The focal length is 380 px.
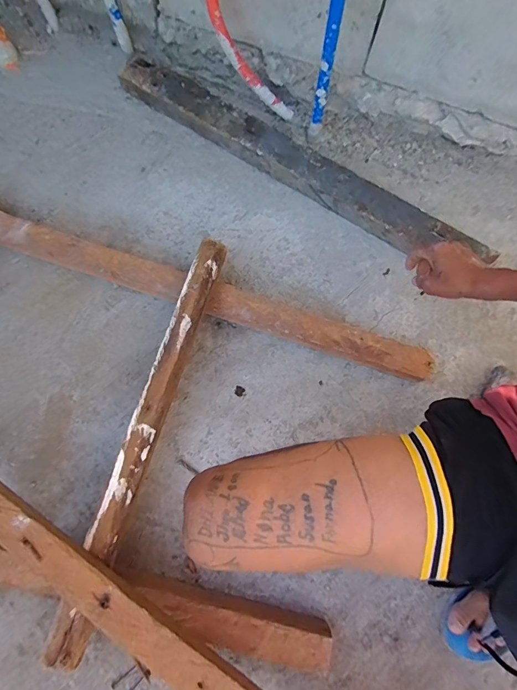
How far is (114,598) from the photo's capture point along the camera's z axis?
478mm

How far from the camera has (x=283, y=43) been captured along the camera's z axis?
68.0 centimetres

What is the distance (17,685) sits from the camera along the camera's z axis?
556 mm

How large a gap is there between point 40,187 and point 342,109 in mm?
597

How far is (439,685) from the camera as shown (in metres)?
0.564

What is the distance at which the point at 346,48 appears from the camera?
653mm

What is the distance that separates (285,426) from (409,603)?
12.59 inches

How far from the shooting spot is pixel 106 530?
52.7 centimetres

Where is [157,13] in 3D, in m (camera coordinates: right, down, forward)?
(-0.187, -0.612, 0.710)

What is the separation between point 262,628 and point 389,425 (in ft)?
1.156

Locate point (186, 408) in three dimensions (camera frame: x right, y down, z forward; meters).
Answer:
(-0.120, 0.107, 0.642)

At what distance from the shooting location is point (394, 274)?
0.693 metres

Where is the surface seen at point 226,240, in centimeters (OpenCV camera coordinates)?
(-6.0, -19.4, 71.3)

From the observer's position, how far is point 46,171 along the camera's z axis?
2.450ft

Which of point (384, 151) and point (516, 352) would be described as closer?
point (516, 352)

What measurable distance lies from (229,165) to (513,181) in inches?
21.23

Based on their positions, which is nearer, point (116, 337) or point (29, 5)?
point (116, 337)

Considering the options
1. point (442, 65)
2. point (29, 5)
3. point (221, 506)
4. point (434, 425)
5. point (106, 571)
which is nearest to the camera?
point (221, 506)

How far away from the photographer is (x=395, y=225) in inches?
26.33

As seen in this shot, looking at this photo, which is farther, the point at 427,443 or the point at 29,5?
the point at 29,5

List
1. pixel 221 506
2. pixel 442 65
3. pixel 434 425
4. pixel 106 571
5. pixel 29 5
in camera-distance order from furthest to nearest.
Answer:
pixel 29 5 > pixel 442 65 > pixel 106 571 > pixel 434 425 > pixel 221 506

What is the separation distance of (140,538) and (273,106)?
2.620ft

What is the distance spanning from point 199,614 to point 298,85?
2.918ft
